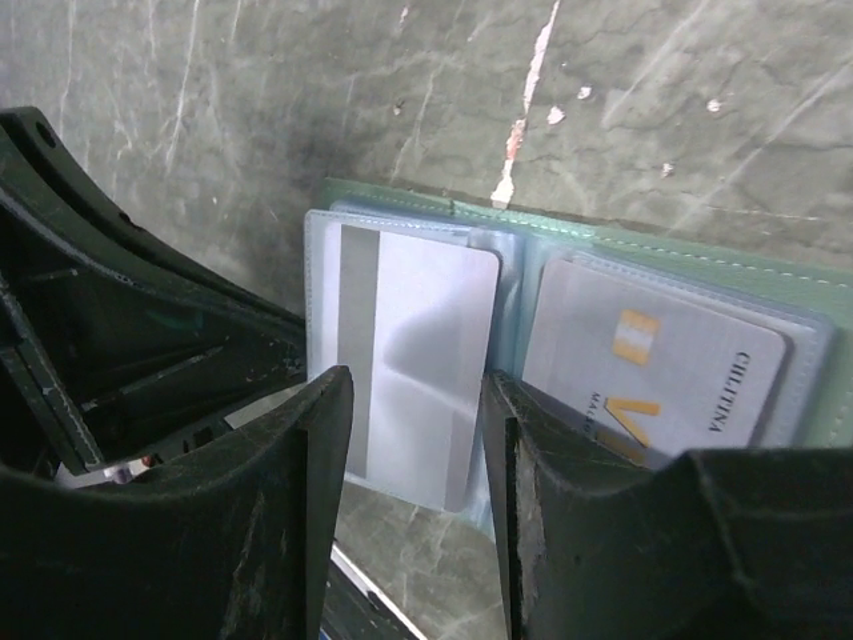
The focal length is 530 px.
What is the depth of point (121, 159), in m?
0.302
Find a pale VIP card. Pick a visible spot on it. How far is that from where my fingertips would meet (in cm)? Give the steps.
Where the fingertips would meet: pixel (425, 375), depth ~ 14.9 cm
Pale VIP card: pixel (668, 376), depth ~ 10.9 cm
Forward = object depth - fingertip depth = 10.9 - 14.9 = -4.0 cm
Right of the fingertips ~ 5.1 cm
Down from the fingertips ~ -0.4 cm
Distance = sqrt(forward**2 + right**2 + down**2) = sqrt((-4.0)**2 + 5.1**2 + (-0.4)**2) = 6.5 cm
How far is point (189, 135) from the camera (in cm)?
24.5
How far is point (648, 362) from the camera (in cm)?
11.2
